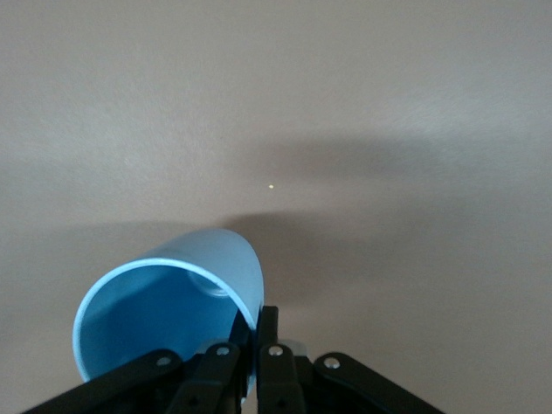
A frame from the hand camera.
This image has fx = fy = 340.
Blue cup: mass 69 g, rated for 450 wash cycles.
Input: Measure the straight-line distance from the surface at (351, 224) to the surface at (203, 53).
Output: 161 mm
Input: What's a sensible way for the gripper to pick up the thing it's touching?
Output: Pinch its wall at the rim
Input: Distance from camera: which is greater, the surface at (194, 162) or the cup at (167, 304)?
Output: the surface at (194, 162)
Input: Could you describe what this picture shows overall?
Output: A light blue cup lies tipped on its side on a plain, smooth greyish surface, with its open end facing the camera. Black gripper fingers with metal screws reach in from the bottom edge and meet the cup's rim. Soft shadows fall across the otherwise nearly bare surface.
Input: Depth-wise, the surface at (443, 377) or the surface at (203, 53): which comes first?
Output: the surface at (203, 53)
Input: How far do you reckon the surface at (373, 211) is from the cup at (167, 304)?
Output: 158 mm
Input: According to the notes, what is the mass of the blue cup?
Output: 69 g
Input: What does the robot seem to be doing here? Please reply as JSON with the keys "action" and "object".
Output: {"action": "grasping", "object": "light blue cup"}
